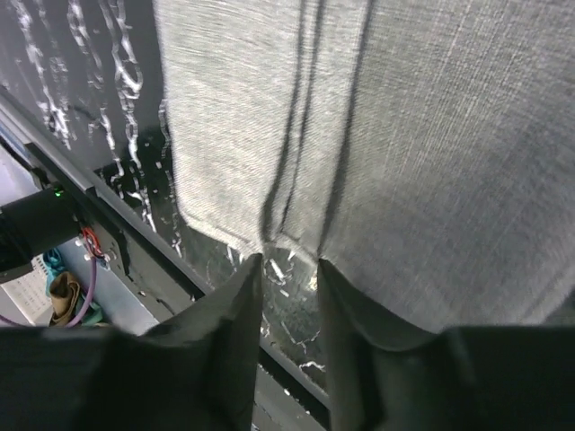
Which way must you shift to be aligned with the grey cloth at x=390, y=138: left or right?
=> Right!
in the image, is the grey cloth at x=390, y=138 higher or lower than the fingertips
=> Higher.
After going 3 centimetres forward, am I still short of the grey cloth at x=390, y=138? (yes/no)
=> No.
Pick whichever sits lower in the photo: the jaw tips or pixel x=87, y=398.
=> Pixel x=87, y=398.
